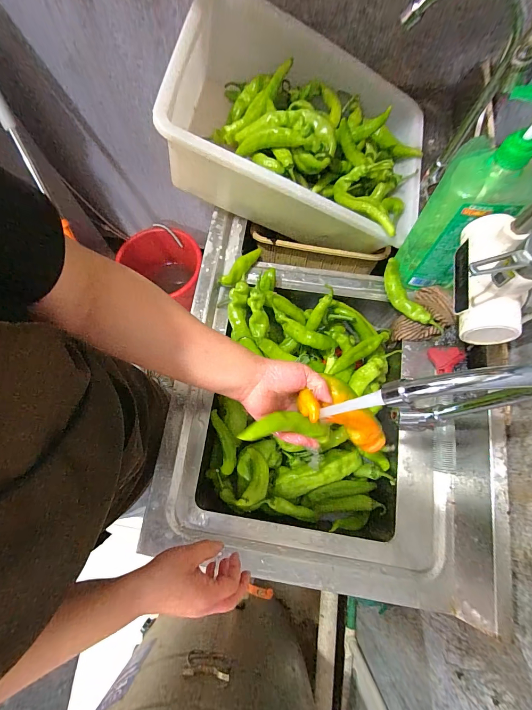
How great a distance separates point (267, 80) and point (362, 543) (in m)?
0.84

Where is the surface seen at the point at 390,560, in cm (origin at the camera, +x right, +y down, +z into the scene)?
(17.9, 30.5, 46.4)

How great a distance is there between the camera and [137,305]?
1.063ft

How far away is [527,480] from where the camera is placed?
17.25 inches

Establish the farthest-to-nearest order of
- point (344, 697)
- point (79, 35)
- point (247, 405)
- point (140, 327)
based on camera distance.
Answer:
point (344, 697)
point (79, 35)
point (247, 405)
point (140, 327)

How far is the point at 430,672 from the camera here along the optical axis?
556mm

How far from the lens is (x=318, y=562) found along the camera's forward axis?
1.495ft

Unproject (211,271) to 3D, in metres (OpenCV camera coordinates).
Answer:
(-0.109, -0.152, 0.611)

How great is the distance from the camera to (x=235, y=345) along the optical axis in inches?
14.43

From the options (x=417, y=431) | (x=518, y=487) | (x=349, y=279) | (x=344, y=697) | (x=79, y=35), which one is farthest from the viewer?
(x=344, y=697)

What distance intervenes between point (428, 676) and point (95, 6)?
1.51 meters

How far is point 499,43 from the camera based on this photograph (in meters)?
0.63

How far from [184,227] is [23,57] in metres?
0.59

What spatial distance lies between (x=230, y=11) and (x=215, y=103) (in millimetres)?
133

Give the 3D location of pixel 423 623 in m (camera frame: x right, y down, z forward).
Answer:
(0.295, 0.518, 0.600)

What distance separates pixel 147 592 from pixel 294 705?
0.52 m

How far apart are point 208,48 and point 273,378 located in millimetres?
653

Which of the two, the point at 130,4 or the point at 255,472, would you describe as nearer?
the point at 255,472

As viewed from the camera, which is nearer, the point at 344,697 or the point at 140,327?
the point at 140,327

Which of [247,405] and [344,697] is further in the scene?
[344,697]

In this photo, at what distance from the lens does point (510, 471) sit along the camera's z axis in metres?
0.46

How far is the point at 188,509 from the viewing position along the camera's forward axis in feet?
1.59

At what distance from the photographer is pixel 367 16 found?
25.51 inches
